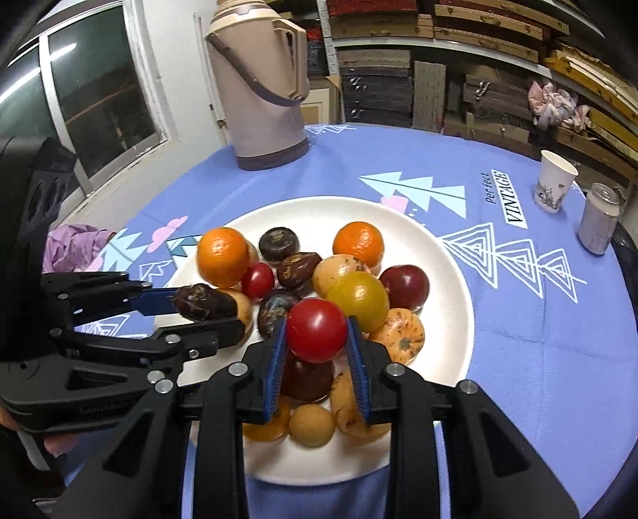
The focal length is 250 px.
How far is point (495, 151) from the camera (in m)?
0.392
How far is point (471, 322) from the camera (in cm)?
13.8
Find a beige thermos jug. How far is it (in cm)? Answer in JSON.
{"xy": [260, 72], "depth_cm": 30.9}
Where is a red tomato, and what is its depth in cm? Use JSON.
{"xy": [315, 325], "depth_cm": 10.7}
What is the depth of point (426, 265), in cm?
19.4
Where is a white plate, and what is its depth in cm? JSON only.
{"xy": [315, 218], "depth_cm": 26.0}
